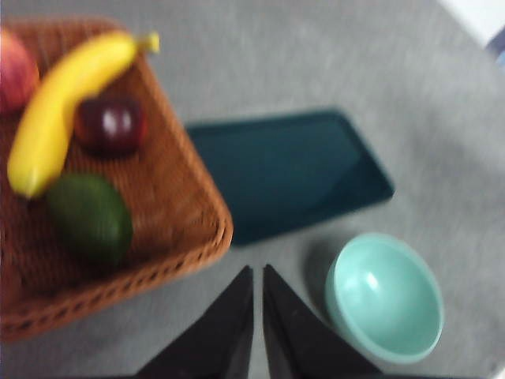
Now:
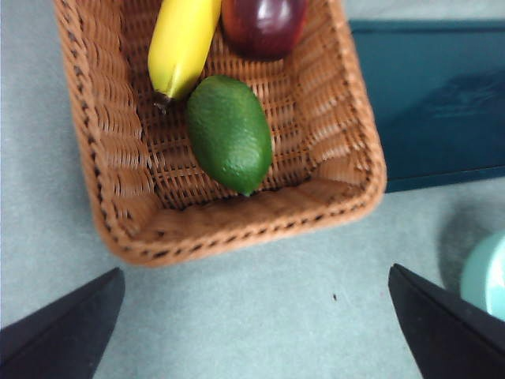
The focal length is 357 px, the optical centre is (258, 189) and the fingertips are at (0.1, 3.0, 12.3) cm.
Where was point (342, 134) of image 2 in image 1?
[193, 202]
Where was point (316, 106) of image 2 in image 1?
[171, 186]
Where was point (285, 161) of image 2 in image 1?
[152, 233]
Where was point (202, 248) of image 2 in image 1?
[66, 313]
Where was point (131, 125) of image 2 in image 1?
out of view
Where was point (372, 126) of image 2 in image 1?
[212, 191]
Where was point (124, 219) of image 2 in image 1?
out of view
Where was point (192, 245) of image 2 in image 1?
[56, 311]
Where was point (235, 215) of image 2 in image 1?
[102, 281]
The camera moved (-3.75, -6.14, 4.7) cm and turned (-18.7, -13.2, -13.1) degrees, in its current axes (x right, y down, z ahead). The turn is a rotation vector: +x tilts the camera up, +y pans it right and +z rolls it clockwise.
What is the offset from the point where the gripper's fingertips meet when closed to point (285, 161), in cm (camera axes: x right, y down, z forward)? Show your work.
Match in image 1: (152, 233)
Lens distortion: small
With the camera's turn undone = (152, 233) rotated by (18.7, 13.2, 13.1) degrees = (242, 101)
Shift in y = 101 - 161 = -60 px
Pixels from centre = 101 - 189 = -88 px
Depth = (focal length × move down - pixels from centre × move ahead) / shift = (357 × (-6.14) - (-88) × 4.7) / (-60) = (-2191.98 - (-413.6)) / (-60) = -1778.38 / (-60) = 29.6 cm
Right of the camera = (x - centre x) × depth / focal length = (285 - 258) × 29.6 / 357 = 2.2 cm
Down from the camera = (y - centre y) × depth / focal length = (161 - 189) × 29.6 / 357 = -2.3 cm
From the fingertips = (right, down, depth) - fingertips = (2.2, -2.3, 29.6) - (0.1, 3.0, 12.3) = (2.1, -5.3, 17.3) cm
Between the fingers? no
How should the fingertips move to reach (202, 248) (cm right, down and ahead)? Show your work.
Match in image 1: (66, 313)
Lens distortion: small
With the camera's turn undone = (66, 313) rotated by (18.7, 13.2, 13.1) degrees = (159, 155)
Shift in y = 155 - 248 = -93 px
Pixels from centre = 155 - 189 = -34 px
Depth = (focal length × move down - pixels from centre × move ahead) / shift = (357 × (-6.14) - (-34) × 4.7) / (-93) = (-2191.98 - (-159.8)) / (-93) = -2032.18 / (-93) = 21.9 cm
Right of the camera = (x - centre x) × depth / focal length = (202 - 258) × 21.9 / 357 = -3.4 cm
Down from the camera = (y - centre y) × depth / focal length = (248 - 189) × 21.9 / 357 = 3.6 cm
From the fingertips = (right, down, depth) - fingertips = (-3.4, 3.6, 21.9) - (0.1, 3.0, 12.3) = (-3.5, 0.6, 9.6) cm
Between the fingers? no
